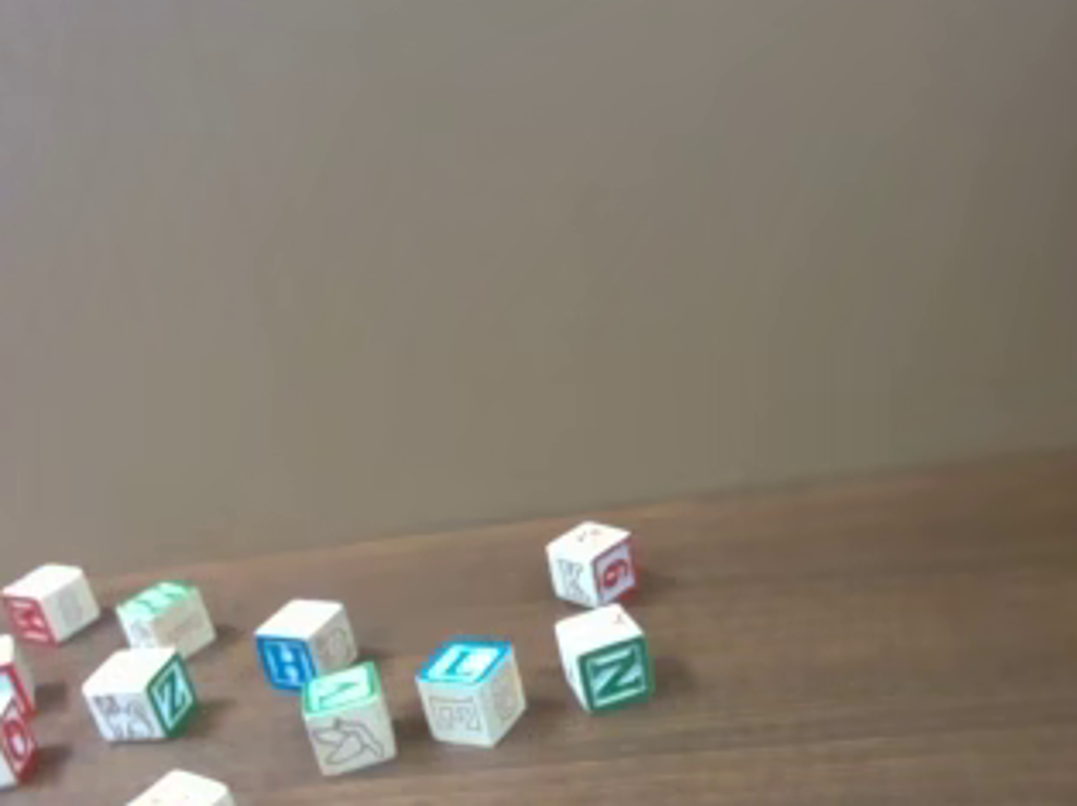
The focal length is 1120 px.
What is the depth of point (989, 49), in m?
0.537
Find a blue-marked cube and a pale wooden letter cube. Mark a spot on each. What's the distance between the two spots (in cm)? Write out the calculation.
Blue-marked cube: at (464, 680), depth ≈ 43.7 cm
Pale wooden letter cube: at (53, 612), depth ≈ 58.0 cm
Gap across the image ≈ 24.3 cm
Depth gap = 58.0 - 43.7 = 14.3 cm
Total distance = √(gap across the image² + depth gap²) = √(24.3² + 14.3²) = 28.2 cm
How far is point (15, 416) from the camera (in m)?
0.623
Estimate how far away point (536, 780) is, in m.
0.420
